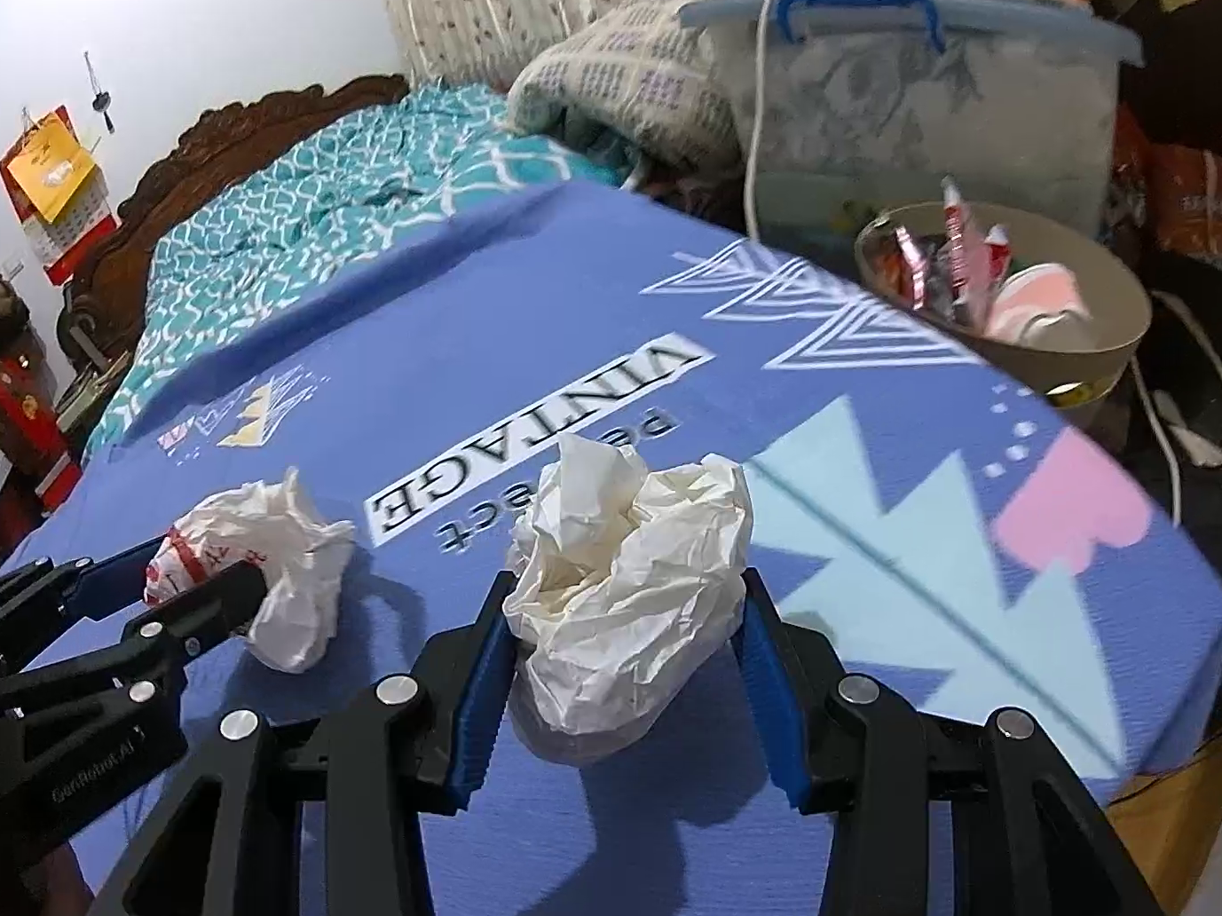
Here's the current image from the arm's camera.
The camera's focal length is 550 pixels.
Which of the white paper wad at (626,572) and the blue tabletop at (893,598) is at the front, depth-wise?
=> white paper wad
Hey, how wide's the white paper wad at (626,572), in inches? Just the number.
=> 1.8
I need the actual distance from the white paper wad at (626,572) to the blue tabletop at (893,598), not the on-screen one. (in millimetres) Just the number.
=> 89
